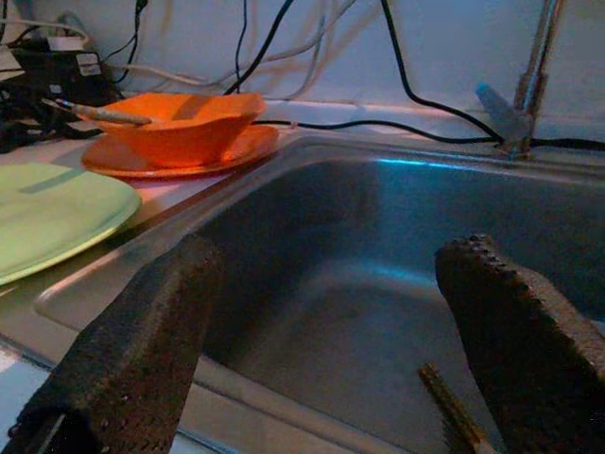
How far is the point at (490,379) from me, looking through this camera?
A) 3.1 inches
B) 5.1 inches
A)

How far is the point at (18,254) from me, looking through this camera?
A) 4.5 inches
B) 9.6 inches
B)

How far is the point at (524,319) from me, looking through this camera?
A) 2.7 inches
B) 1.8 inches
A)

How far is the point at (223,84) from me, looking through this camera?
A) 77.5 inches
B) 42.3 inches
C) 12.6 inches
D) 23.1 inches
D)

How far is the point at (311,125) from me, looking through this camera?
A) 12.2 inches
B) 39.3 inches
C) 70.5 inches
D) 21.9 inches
D)

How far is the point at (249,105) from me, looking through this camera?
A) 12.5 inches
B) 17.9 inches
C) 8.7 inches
B)

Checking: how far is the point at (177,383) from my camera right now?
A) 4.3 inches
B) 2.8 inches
B)

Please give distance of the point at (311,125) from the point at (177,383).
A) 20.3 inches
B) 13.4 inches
A)

